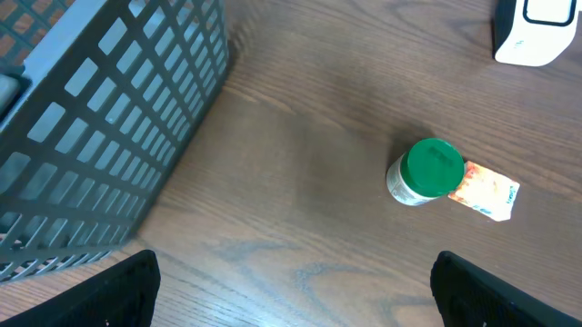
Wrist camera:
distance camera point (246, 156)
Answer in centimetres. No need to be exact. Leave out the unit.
42
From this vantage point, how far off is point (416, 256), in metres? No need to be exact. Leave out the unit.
0.38
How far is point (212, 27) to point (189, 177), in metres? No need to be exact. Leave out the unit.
0.20
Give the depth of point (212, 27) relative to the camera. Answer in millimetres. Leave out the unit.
326
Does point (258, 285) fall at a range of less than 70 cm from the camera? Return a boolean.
true
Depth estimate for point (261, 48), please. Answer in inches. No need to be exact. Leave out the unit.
19
